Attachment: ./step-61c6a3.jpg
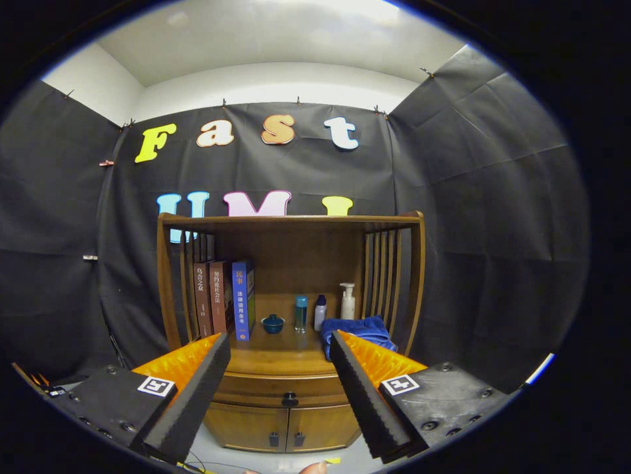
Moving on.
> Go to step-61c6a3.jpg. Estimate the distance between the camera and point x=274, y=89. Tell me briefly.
1.137 m, roughly.
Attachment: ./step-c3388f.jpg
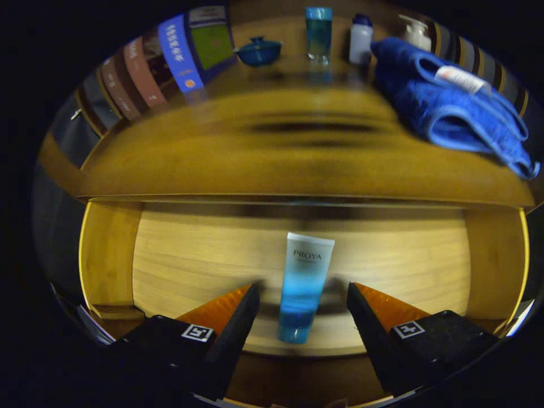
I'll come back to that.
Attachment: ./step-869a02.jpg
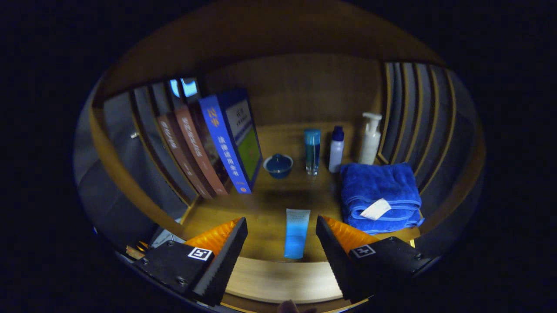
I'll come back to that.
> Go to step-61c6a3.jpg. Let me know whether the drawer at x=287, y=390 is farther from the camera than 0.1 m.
Yes
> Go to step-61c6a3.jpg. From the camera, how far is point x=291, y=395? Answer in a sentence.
I'd estimate 0.356 m.
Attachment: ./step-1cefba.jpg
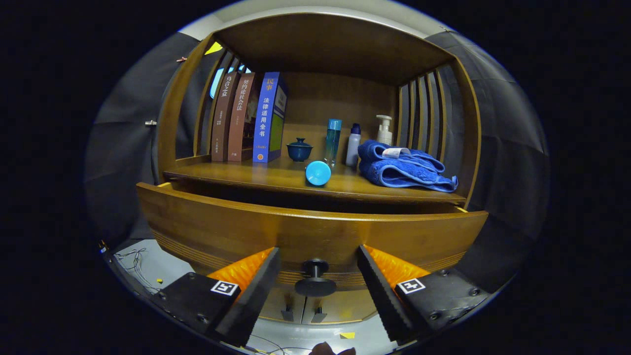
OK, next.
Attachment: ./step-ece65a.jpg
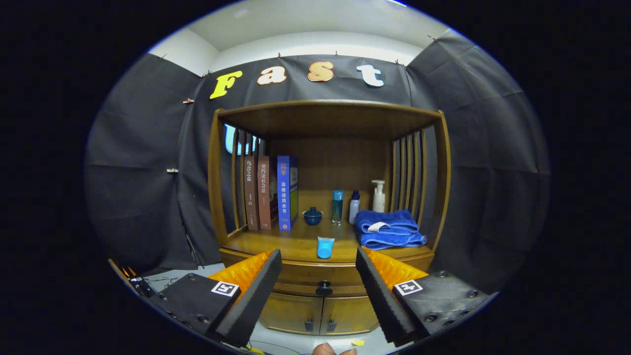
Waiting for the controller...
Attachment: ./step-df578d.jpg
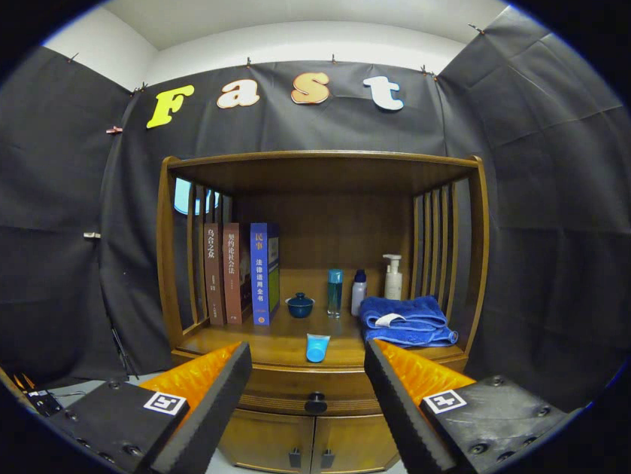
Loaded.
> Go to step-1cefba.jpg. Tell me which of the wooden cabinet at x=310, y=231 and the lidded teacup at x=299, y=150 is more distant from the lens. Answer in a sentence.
The lidded teacup is farther.
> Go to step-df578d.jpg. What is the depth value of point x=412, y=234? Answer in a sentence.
Its depth is about 0.705 m.
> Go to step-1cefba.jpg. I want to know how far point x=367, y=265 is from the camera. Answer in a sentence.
That's 0.109 m.
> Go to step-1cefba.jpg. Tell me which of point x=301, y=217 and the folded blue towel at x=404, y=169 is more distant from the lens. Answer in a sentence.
It would be the folded blue towel at x=404, y=169.
